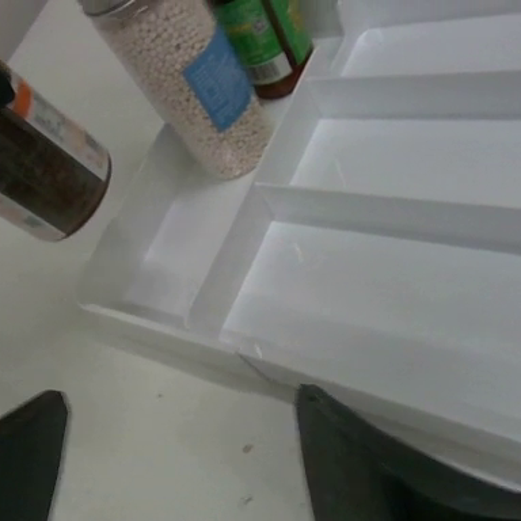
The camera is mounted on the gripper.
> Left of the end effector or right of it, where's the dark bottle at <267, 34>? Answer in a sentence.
To reach the dark bottle at <267, 34>, the hand has to go right.
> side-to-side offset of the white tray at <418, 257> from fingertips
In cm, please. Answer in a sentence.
The side-to-side move that centers the gripper on the white tray at <418, 257> is 12.1 cm to the right.
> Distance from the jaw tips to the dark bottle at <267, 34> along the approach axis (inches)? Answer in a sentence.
In the gripper's forward direction, the gap from the tips to the dark bottle at <267, 34> measures 11.2 in.
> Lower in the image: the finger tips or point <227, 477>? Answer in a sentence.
Point <227, 477> is lower in the image.
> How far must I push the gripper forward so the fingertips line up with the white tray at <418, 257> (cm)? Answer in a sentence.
The fingertips would come level with the white tray at <418, 257> after a forward move of 12.8 cm.
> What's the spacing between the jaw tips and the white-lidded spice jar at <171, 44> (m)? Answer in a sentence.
The white-lidded spice jar at <171, 44> sits 0.222 m from the gripper's fingertips.
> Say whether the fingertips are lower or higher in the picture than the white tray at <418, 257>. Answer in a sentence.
In the picture, the fingertips appear lower than the white tray at <418, 257>.
